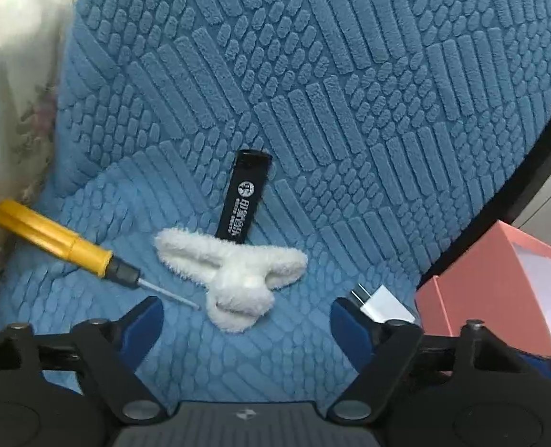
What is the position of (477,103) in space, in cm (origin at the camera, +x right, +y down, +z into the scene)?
(15.0, -8.8, 22.2)

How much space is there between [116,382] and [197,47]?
0.195 metres

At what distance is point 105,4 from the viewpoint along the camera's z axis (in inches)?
6.46

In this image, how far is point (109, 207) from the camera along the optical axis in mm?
248

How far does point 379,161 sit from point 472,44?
11.5 centimetres

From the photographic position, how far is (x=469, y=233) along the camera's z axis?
0.984 ft

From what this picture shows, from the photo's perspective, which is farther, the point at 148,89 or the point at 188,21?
the point at 148,89

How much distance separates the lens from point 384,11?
7.21 inches

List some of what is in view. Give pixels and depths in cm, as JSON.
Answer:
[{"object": "blue quilted seat cover", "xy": [344, 78], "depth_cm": 21.8}, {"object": "white charger plug", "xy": [385, 306], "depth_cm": 27.7}, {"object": "yellow-handled screwdriver", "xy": [58, 242], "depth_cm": 20.3}, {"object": "white fluffy hair clip", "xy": [234, 271], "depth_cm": 23.0}, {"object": "black lighter", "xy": [246, 195], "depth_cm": 26.1}, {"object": "pink box", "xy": [440, 307], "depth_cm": 30.6}]

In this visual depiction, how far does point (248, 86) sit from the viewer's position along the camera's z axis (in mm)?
218

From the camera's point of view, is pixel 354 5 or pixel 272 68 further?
pixel 272 68

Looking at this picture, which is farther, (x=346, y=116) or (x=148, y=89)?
(x=346, y=116)

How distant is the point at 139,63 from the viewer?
0.200 metres

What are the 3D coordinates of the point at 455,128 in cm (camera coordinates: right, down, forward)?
(13.6, -7.0, 23.7)

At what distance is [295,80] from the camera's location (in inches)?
8.58

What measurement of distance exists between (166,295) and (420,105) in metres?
0.223

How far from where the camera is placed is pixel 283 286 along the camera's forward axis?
284 mm

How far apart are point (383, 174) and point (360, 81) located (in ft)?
0.256
